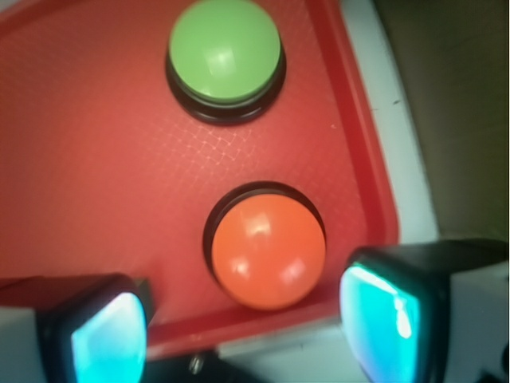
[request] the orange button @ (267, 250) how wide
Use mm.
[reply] Probably around 71 mm.
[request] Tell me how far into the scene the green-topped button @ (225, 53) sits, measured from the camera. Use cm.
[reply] The depth is 16.1 cm.
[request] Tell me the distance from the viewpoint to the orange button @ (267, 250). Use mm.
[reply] Approximately 161 mm.
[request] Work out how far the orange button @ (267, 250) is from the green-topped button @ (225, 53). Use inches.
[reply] About 4.9 in.
